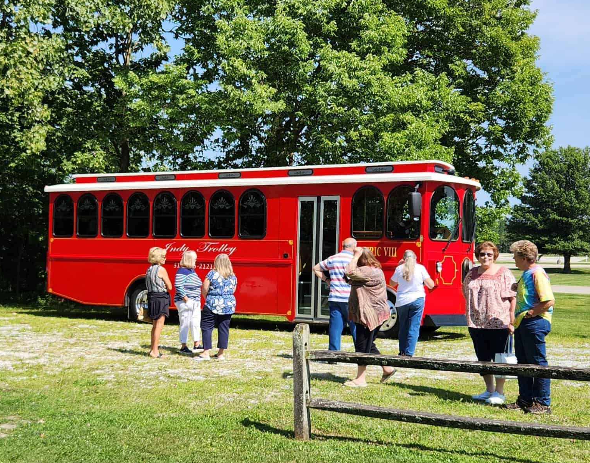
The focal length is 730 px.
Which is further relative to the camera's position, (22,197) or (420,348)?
(22,197)

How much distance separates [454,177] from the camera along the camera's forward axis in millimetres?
13488

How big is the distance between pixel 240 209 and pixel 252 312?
7.03 feet

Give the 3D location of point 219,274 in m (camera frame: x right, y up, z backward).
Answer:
(-1.08, -0.62, -10.42)

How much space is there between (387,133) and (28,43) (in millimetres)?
9164

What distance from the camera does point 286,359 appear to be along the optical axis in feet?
35.6

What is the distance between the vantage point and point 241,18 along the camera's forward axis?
20671 mm

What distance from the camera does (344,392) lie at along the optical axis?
816 centimetres

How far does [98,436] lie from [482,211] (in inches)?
781

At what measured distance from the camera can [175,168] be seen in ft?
77.9

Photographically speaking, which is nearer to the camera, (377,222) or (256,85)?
(377,222)

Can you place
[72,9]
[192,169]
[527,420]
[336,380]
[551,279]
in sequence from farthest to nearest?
1. [551,279]
2. [192,169]
3. [72,9]
4. [336,380]
5. [527,420]

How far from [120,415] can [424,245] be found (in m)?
7.47

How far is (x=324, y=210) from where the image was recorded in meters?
14.2

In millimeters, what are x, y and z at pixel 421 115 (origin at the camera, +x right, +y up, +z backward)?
(3553, 3273, -20587)

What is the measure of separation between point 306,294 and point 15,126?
35.7 feet

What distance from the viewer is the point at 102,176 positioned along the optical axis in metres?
16.8

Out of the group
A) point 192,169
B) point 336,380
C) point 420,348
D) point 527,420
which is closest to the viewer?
point 527,420

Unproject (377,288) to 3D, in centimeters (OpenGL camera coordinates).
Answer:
(99, -68, -875)

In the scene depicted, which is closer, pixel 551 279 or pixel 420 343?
pixel 420 343

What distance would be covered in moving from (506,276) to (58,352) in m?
6.96

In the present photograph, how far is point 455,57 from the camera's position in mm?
25271

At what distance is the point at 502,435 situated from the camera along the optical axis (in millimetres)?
6479
